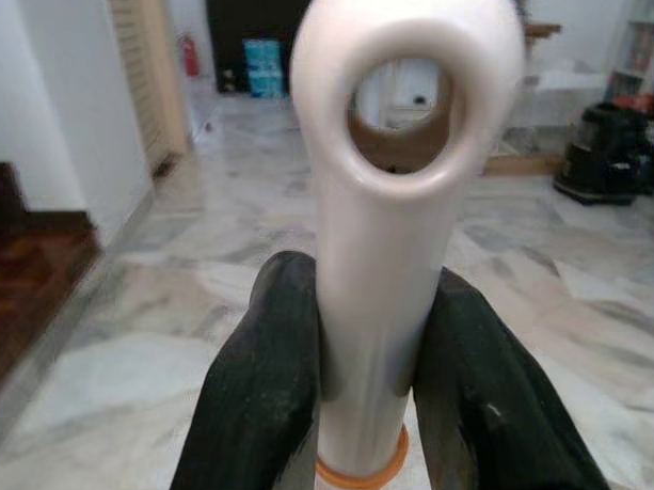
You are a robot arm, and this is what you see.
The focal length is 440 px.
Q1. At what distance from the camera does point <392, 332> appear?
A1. 7.3 cm.

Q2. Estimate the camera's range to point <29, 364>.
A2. 104.5 cm.

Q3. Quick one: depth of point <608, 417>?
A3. 97.2 cm.

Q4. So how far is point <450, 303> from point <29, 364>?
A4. 124.6 cm.

